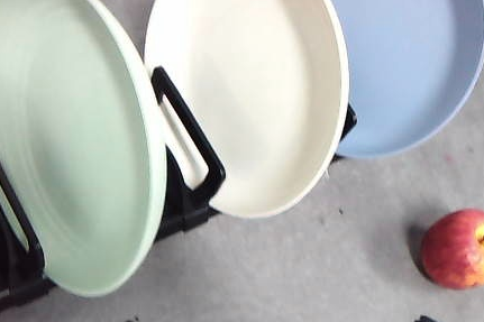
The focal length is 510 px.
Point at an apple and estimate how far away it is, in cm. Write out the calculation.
Position in the image: (465, 248)
Opposite edges: (454, 212), (473, 286)
Size in pixels = √((473 - 454)² + (286 - 212)²) = 76 px
Actual size ≈ 6.9 cm
Depth = focal length · actual size / size in pixels = 510 · 6.9 / 76 = 46.3 cm
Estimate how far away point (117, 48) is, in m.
0.283
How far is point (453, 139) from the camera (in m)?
0.579
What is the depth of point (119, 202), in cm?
32.1
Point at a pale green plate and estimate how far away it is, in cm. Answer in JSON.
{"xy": [71, 120], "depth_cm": 33.6}
